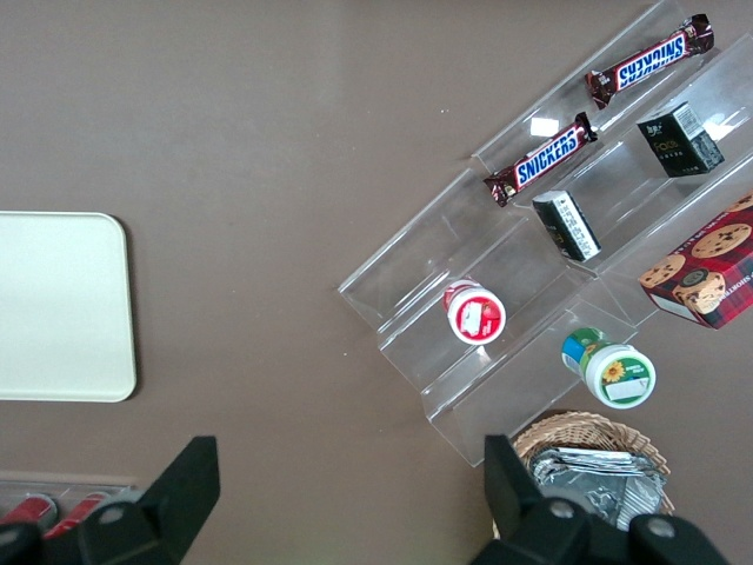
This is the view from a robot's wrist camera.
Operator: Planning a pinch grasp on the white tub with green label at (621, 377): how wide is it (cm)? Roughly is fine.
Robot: Approximately 5 cm.
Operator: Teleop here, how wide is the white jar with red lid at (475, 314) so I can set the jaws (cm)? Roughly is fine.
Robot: Around 5 cm, I'd say.
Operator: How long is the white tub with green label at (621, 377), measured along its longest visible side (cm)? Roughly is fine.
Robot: I'd put the white tub with green label at (621, 377) at 8 cm.
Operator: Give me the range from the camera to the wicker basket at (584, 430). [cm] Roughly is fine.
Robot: The depth is 62 cm.
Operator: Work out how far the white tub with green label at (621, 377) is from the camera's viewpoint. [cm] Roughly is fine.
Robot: Around 37 cm.
